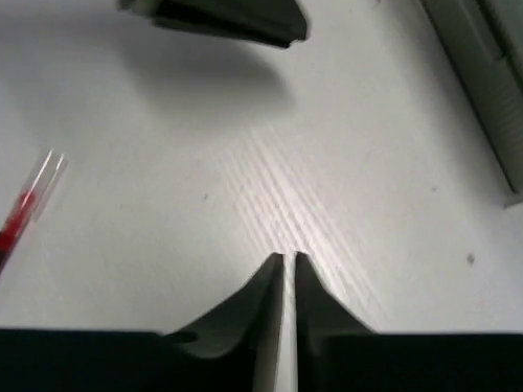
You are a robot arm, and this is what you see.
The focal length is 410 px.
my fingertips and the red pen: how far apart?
199 mm
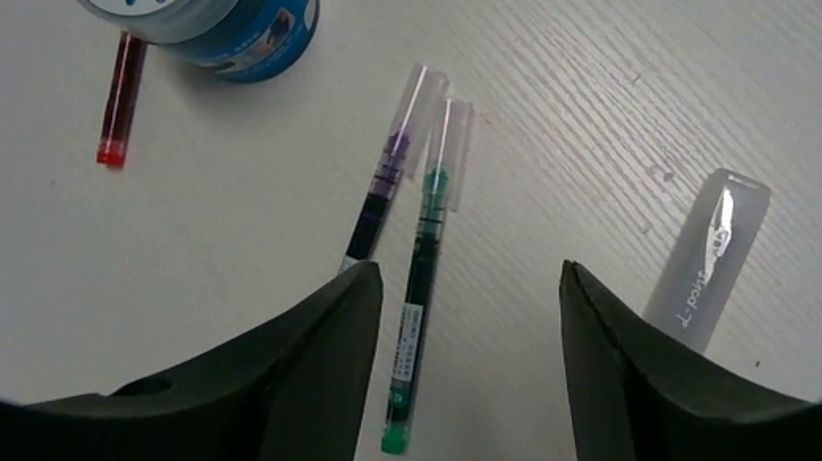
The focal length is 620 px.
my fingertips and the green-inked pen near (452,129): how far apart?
111 mm
